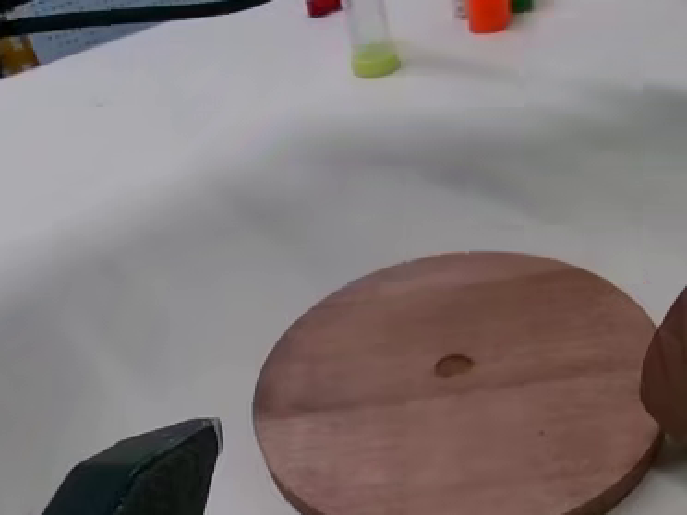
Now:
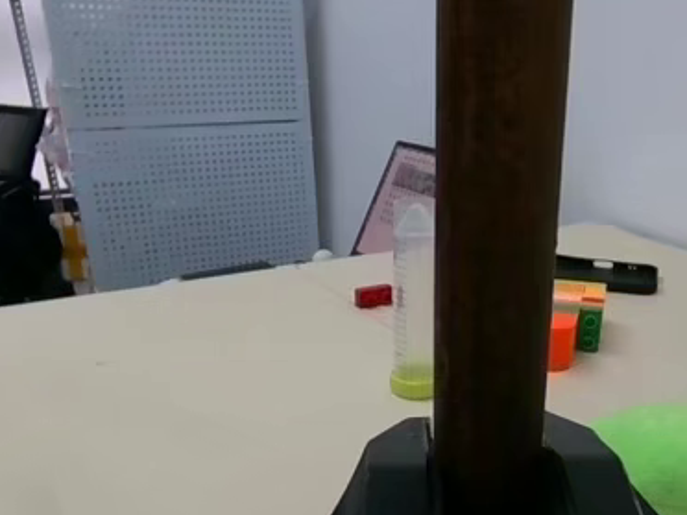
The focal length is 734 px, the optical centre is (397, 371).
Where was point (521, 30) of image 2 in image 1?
out of view
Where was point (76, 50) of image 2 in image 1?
out of view
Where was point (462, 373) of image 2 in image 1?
moved
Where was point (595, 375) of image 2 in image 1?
[531, 28]
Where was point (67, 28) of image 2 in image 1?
out of view
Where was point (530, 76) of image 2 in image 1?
moved
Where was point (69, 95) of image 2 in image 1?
out of view
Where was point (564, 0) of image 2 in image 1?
out of view
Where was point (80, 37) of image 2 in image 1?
out of view
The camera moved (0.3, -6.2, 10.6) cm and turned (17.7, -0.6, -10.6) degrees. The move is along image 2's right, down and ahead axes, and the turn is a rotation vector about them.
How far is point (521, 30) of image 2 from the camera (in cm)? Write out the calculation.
Same point in image 1: out of view, so can't triangulate
Estimated depth ~ 6.4 cm
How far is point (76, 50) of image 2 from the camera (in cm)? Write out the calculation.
Same point in image 1: out of view, so can't triangulate
Estimated depth ~ 135.1 cm
